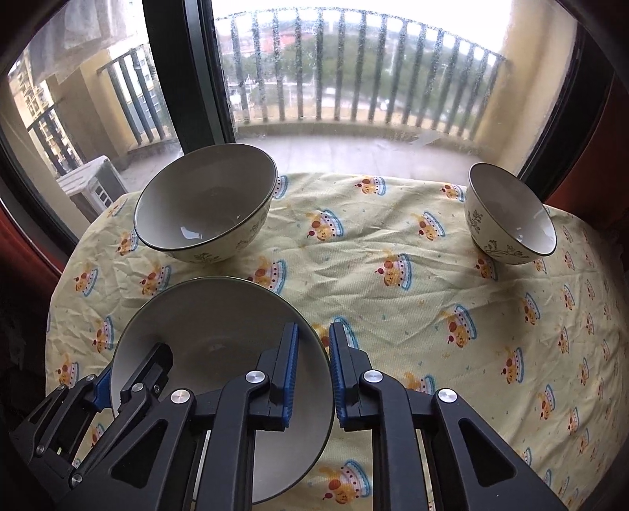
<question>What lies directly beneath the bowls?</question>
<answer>A pale yellow cloth with a cartoon print lies beneath the bowls.</answer>
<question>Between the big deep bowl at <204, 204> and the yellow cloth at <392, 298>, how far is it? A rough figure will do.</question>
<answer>About 20 centimetres.</answer>
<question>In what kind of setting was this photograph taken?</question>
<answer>It was taken indoors beside a window that looks out onto a railed balcony.</answer>
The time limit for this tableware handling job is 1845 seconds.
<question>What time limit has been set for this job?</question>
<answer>The time limit is 1845 seconds.</answer>
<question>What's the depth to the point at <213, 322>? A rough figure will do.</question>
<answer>About 14 centimetres.</answer>
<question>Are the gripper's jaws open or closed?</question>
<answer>The gripper's jaws are open.</answer>
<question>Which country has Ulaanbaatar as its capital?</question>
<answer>Mongolia</answer>
